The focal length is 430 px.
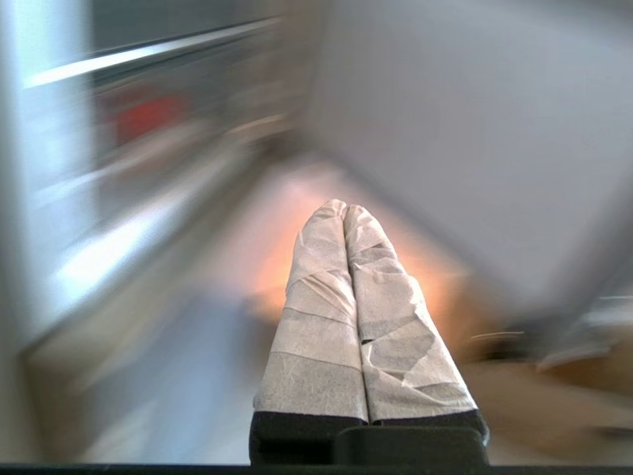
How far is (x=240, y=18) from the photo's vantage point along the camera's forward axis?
582mm

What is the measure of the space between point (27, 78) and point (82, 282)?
21.0 cm

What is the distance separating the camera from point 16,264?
1.001 ft

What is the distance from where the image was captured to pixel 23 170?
0.28 metres

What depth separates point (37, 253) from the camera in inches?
12.76

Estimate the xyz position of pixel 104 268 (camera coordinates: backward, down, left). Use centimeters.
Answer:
(-43.7, 3.1, 21.9)

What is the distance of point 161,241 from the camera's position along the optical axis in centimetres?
53.5

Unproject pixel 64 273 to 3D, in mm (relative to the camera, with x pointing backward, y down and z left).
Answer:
(-373, 32, 223)

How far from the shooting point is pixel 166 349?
50.4 cm

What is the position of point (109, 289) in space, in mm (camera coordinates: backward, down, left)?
(-454, 56, 223)

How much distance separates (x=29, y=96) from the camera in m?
0.27

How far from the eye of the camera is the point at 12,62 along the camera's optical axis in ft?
0.80

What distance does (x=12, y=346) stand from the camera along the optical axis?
1.099ft
